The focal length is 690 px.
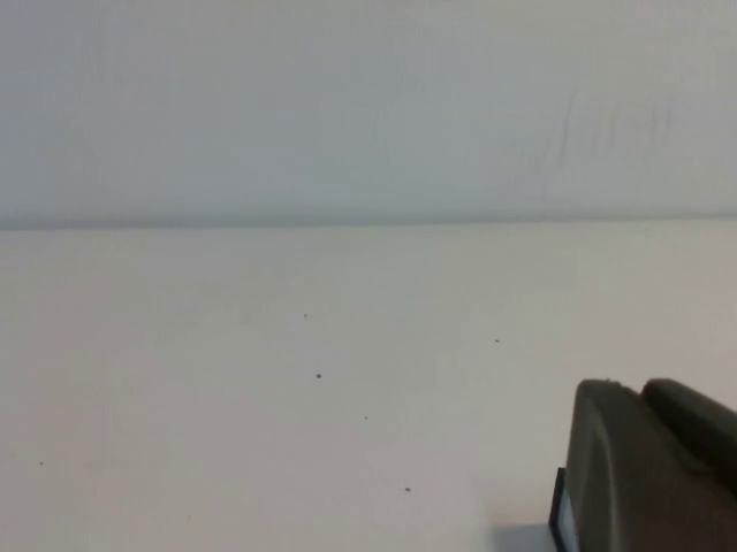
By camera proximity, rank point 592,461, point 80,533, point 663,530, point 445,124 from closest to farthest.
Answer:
point 663,530 → point 592,461 → point 80,533 → point 445,124

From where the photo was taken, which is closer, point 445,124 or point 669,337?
point 669,337

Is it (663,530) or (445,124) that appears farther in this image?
(445,124)

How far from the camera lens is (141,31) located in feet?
2.07

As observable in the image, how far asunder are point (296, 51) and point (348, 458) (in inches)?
15.77

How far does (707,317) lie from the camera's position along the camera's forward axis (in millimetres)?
540

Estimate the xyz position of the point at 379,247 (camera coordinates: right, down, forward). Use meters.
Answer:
(0.015, -0.038, 0.693)

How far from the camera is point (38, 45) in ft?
2.07

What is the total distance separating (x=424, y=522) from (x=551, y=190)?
45.6cm

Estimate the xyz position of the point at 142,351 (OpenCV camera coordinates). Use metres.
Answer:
(-0.165, 0.049, 0.519)

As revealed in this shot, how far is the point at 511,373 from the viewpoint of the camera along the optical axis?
48.0cm

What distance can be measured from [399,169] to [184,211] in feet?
0.73

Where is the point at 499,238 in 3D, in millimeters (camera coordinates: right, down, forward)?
(137, -48, 706)

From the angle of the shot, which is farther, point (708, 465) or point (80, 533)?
point (80, 533)

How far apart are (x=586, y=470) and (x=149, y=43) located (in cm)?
62.7

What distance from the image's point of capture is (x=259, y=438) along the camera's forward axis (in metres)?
0.42

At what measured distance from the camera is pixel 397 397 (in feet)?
1.50

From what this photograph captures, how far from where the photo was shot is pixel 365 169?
2.304 feet

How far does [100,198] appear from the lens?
70.3cm

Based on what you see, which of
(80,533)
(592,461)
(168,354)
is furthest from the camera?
(168,354)

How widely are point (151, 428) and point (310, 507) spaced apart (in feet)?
0.41

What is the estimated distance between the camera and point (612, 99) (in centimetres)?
68.0

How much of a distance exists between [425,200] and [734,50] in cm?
32.1
